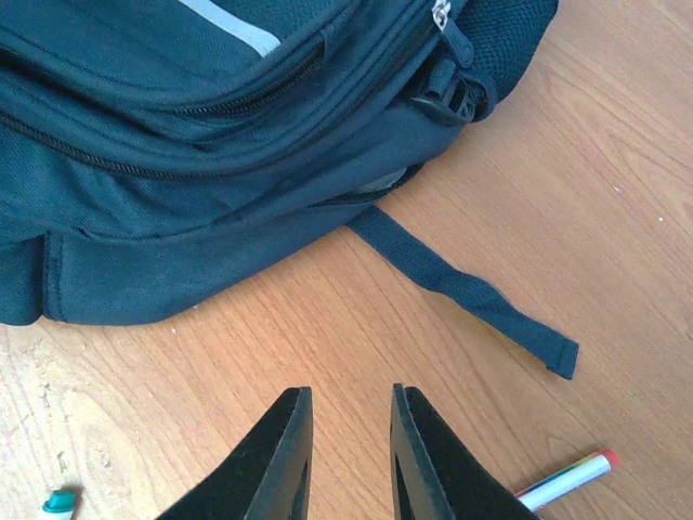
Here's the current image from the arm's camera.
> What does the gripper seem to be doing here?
It seems to be picking up pens or markers lying near a bag, perhaps to put them away.
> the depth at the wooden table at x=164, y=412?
21.3 cm.
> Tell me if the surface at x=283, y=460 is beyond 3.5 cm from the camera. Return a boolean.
True
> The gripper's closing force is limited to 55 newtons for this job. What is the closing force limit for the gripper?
55 newtons
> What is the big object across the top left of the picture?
A dark blue bag
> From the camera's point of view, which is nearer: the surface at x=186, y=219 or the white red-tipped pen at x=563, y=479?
The surface at x=186, y=219.
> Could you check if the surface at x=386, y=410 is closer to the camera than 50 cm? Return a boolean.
True
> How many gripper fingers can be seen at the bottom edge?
There are two gripper fingers.
